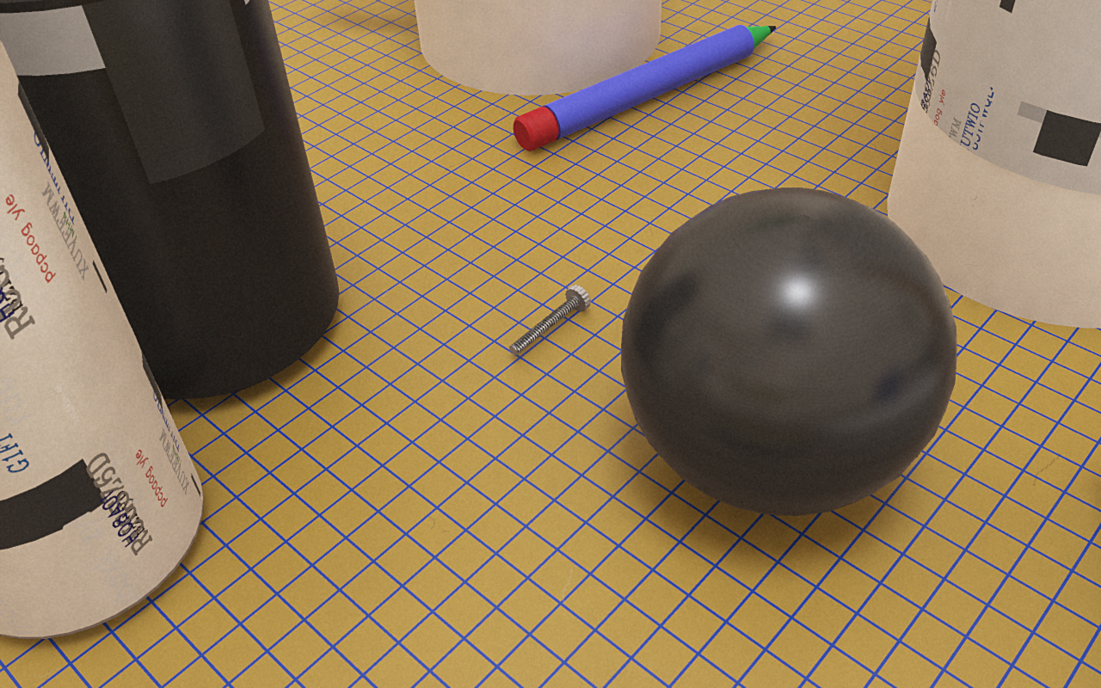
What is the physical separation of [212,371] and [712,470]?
0.400 ft

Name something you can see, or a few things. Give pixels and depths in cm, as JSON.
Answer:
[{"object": "marker", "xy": [636, 86], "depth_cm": 33.4}]

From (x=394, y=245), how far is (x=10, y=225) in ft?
0.480

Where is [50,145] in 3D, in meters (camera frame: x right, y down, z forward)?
(-0.096, -0.038, 0.195)

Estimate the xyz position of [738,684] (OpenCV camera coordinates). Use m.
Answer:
(0.036, 0.065, 0.192)

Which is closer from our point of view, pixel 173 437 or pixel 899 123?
pixel 173 437

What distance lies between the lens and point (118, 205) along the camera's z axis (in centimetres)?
20.5

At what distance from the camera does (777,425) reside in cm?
17.9

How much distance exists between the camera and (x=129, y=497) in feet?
0.632

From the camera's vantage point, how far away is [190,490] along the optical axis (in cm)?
21.5

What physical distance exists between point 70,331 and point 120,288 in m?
0.054

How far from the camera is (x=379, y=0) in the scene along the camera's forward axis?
409mm

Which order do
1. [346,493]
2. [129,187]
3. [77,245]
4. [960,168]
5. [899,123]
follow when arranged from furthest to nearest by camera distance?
[899,123] > [960,168] > [346,493] > [129,187] > [77,245]

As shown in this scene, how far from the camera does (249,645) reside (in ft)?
0.665

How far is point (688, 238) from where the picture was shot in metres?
0.195

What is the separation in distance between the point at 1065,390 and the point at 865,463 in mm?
89

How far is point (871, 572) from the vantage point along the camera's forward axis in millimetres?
209

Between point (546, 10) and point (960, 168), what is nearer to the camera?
point (960, 168)
